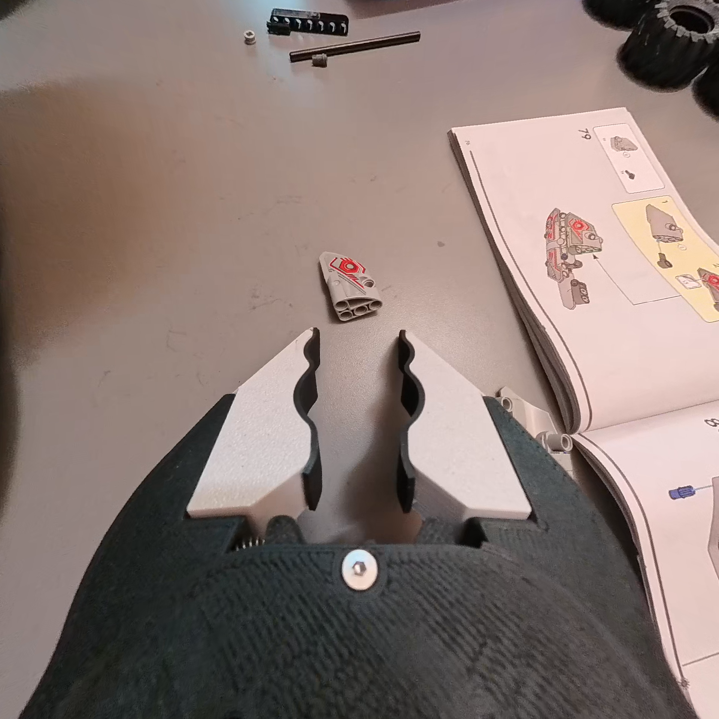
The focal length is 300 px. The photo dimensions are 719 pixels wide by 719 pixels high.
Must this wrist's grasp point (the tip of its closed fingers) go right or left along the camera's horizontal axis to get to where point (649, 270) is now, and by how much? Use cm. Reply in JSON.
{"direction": "right", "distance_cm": 15.8}

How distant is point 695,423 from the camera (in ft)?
0.456

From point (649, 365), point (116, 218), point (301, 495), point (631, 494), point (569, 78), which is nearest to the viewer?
point (301, 495)

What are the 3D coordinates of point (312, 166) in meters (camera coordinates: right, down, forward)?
(-0.029, -0.118, 0.185)

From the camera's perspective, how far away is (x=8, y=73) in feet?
0.640

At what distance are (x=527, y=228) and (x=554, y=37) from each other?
0.586ft

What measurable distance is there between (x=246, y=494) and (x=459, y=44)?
0.316m

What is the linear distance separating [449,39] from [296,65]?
11.4 centimetres

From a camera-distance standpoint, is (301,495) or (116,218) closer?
(301,495)

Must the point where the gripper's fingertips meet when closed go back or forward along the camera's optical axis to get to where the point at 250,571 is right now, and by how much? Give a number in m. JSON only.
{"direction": "back", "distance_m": 0.103}

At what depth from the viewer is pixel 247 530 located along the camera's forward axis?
2.48 inches

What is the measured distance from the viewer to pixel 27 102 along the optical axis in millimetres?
189

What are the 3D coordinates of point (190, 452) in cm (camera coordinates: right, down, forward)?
(-4.2, 2.3, 7.4)

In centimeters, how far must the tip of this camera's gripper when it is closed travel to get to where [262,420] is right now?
8.1

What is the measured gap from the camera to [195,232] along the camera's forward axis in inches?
6.66

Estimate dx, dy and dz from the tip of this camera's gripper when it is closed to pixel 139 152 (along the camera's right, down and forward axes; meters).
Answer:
(-0.133, -0.111, 0.030)

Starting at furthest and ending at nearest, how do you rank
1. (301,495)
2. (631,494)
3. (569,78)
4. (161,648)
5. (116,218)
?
(569,78) > (116,218) > (631,494) > (301,495) > (161,648)

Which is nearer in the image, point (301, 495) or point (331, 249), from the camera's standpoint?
point (301, 495)

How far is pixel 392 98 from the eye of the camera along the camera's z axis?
0.665 ft

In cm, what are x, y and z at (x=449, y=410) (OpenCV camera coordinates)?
(2.6, 1.5, 8.7)

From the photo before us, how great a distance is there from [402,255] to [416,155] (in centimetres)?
7.4

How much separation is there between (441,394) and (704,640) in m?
0.153

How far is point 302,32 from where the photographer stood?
21.6 cm

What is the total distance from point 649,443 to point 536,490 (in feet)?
0.372

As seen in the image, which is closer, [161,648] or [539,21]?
[161,648]

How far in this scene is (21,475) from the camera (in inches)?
5.19

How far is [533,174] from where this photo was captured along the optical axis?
0.186m
